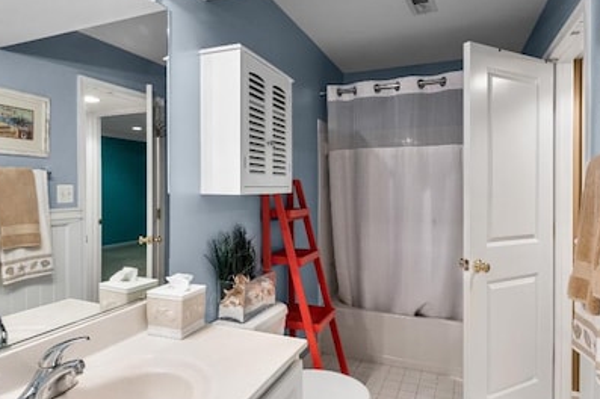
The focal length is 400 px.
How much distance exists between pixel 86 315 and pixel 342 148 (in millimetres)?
2096

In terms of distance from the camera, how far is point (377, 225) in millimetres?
2836

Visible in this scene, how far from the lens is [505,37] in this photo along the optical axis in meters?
2.65

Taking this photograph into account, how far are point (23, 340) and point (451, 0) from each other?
239 centimetres

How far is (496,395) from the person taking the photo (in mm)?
1988

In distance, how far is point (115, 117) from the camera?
127cm

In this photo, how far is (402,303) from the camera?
279cm

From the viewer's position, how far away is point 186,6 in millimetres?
1542

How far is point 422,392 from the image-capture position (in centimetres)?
243

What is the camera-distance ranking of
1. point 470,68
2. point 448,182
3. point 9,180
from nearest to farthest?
point 9,180 → point 470,68 → point 448,182

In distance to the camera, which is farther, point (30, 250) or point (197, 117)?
point (197, 117)

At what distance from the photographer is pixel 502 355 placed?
2.01 metres

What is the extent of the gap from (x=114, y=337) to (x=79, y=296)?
174 millimetres

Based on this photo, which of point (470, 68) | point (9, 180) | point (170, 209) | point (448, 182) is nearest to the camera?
point (9, 180)

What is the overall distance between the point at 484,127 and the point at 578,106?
69 cm

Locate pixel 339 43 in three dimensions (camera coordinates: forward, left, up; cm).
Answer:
(276, -27, 108)

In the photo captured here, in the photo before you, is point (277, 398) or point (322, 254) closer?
point (277, 398)

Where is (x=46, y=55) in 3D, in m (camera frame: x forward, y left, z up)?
(1.05, 0.68, 0.38)

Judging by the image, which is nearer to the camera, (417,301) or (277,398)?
(277,398)

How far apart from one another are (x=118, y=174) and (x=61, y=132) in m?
0.22

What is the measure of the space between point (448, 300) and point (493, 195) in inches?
39.8

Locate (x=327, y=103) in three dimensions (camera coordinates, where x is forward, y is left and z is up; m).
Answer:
(2.96, -0.20, 0.71)

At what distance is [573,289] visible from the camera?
1215mm
